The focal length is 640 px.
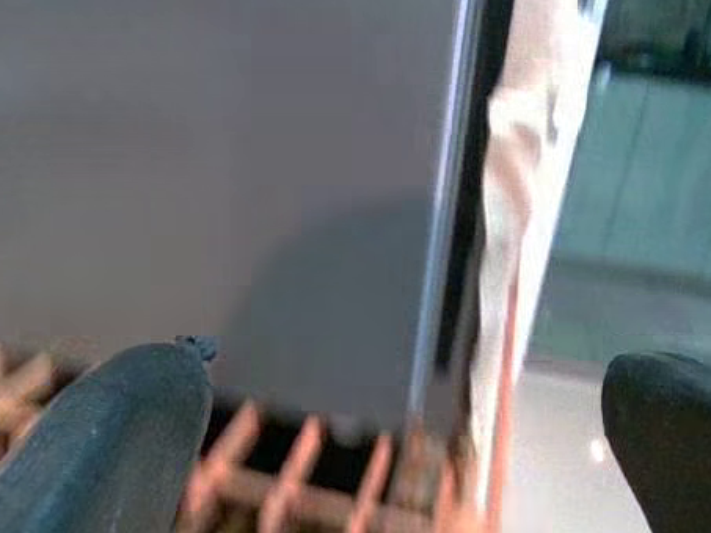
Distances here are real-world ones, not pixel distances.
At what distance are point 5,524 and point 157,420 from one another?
23 mm

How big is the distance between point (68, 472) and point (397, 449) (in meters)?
0.389

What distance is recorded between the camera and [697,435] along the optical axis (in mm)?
77

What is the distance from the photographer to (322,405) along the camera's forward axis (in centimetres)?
43.5

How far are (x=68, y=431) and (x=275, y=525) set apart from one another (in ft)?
1.044

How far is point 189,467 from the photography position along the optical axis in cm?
9.1

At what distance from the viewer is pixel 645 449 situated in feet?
0.291

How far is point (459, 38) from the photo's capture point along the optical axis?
1.074 ft

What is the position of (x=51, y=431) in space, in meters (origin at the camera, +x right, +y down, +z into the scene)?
(-0.032, 0.017, 0.066)

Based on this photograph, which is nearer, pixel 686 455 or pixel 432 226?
pixel 686 455

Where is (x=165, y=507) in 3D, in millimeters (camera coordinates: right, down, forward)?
(-24, 31, 80)

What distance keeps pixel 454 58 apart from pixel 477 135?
0.043 meters

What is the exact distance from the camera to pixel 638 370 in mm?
93

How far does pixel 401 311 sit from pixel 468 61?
0.149m

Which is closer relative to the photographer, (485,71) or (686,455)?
(686,455)

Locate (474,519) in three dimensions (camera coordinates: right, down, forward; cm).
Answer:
(6.6, 13.9, 34.1)

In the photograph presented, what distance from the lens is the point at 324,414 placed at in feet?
1.437

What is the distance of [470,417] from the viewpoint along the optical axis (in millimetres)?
397

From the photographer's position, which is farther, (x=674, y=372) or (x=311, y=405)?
(x=311, y=405)

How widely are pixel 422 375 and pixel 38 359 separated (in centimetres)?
30.2

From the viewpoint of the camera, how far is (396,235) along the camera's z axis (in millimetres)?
377
